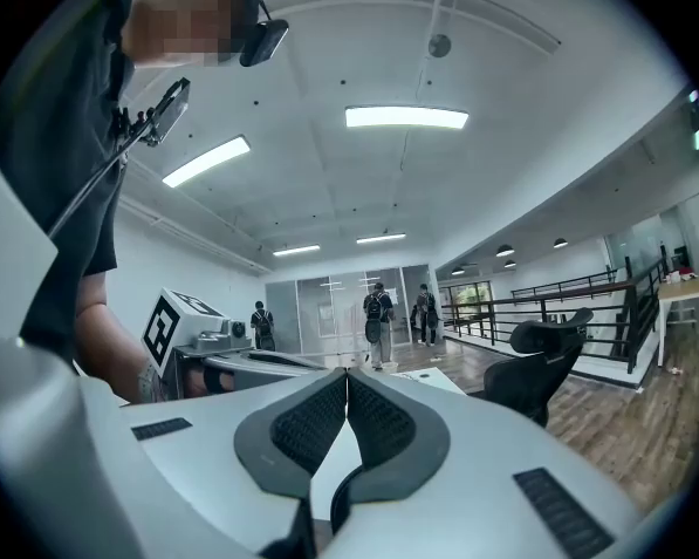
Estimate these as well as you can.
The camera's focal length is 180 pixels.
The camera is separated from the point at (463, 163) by 9.0 feet.
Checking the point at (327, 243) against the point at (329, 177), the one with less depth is the point at (329, 177).
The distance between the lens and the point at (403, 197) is 13.0 feet.
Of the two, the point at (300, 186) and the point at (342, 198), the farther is the point at (342, 198).
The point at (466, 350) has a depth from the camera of 10.5 feet.
